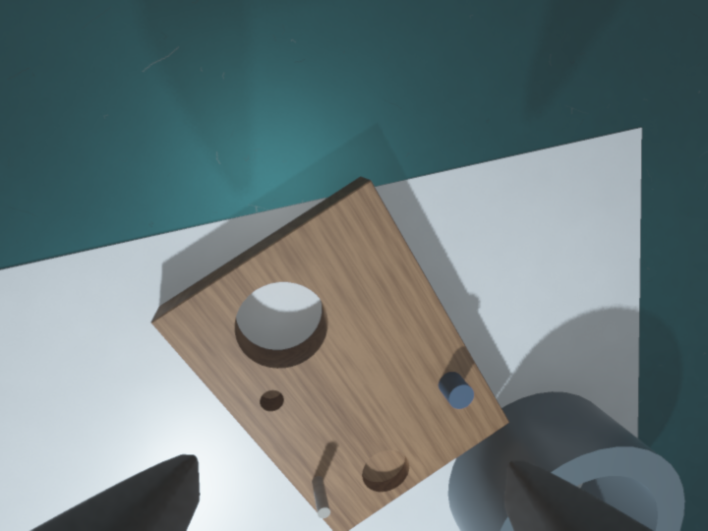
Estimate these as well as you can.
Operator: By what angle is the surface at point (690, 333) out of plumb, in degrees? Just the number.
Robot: 90
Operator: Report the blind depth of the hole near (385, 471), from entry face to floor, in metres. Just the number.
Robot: 0.007
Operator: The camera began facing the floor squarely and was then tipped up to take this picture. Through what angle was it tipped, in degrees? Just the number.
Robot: 20
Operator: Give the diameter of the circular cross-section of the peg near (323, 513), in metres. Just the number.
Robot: 0.006
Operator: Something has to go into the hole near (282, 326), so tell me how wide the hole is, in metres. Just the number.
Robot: 0.039
